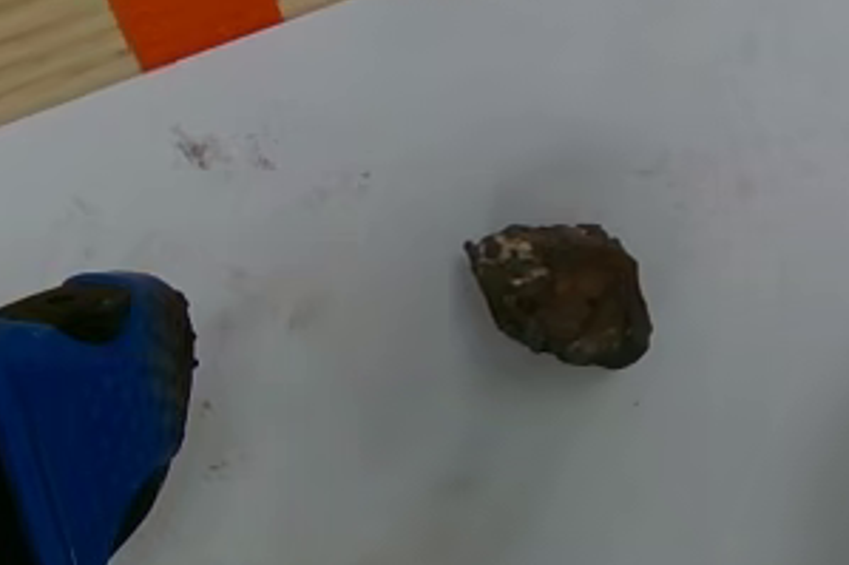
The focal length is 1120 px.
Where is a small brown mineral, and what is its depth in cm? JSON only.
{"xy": [560, 285], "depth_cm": 14.7}
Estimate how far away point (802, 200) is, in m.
0.165
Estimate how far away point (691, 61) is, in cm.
15.6
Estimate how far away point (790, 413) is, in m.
0.178
